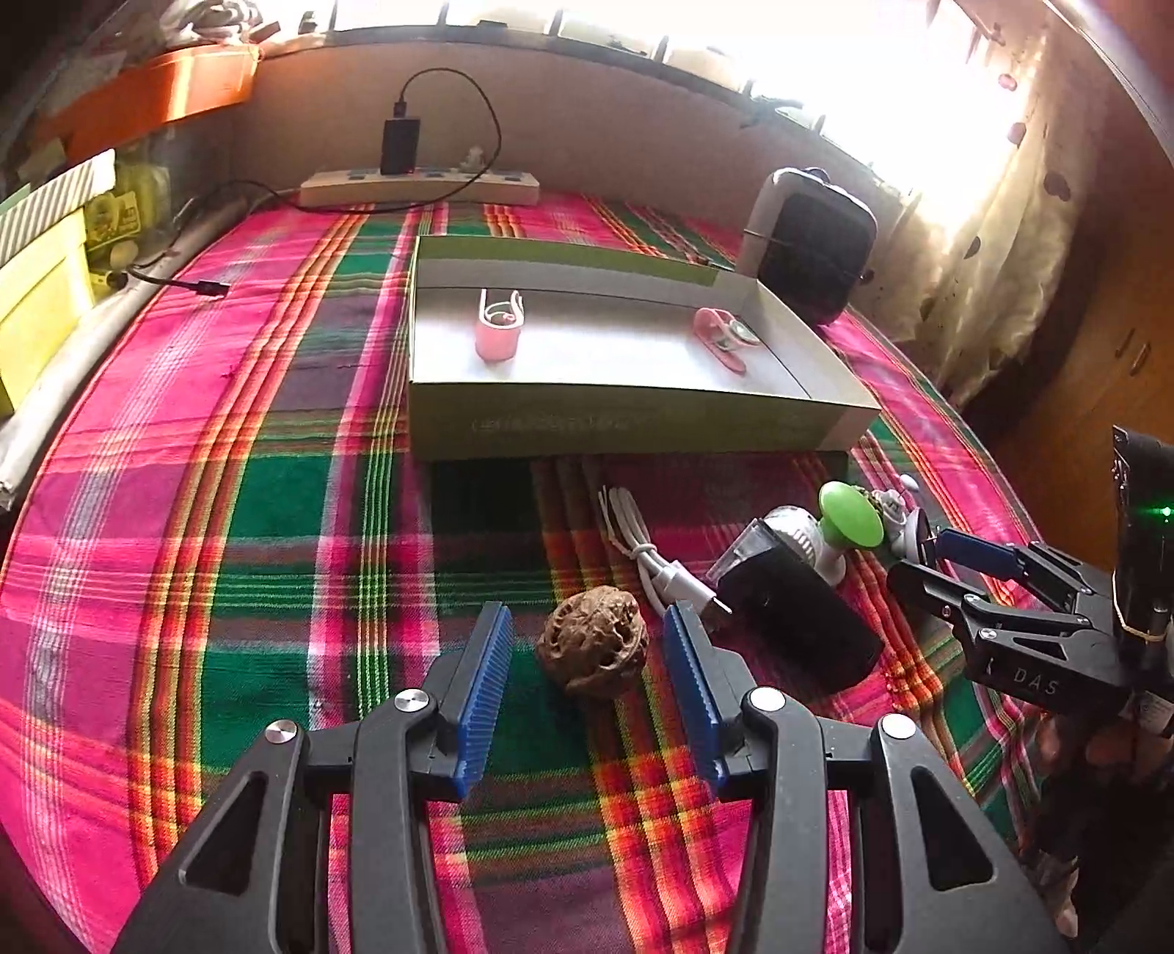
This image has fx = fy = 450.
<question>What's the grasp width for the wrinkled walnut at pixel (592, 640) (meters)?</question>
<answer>0.030 m wide.</answer>
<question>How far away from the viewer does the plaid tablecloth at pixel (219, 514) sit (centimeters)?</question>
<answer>It's about 12.3 cm away.</answer>
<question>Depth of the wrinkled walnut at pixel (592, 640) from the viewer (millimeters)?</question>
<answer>Maybe 108 mm.</answer>
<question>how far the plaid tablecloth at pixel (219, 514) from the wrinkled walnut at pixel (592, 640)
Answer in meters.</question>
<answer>I'd say 0.137 m.</answer>
